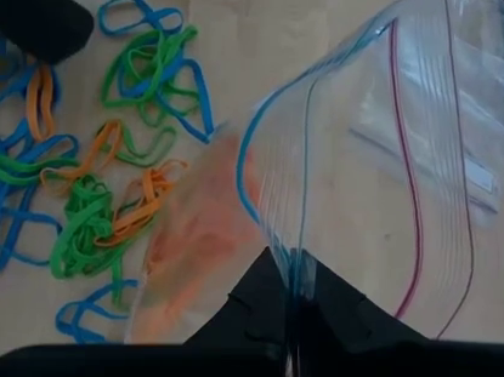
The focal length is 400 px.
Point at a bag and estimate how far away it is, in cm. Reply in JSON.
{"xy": [357, 170], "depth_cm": 34.6}
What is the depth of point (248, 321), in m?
0.07
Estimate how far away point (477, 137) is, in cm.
38.4
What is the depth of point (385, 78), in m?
0.37
